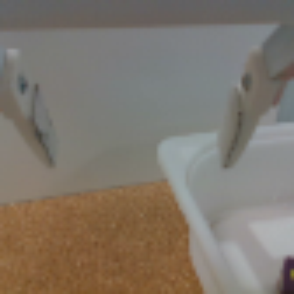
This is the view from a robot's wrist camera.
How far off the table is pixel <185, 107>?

It's 94 millimetres up.

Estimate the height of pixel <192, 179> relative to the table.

Its height is 76 millimetres.

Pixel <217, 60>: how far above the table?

It's 147 millimetres up.

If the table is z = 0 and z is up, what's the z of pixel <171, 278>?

Its height is 0 millimetres.

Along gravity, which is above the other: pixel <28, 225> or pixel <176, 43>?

It's pixel <176, 43>.

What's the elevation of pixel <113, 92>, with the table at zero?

Its height is 123 millimetres.

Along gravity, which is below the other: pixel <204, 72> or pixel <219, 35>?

Pixel <204, 72> is lower.

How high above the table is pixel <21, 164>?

It's 49 millimetres up.

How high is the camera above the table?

It's 302 millimetres up.

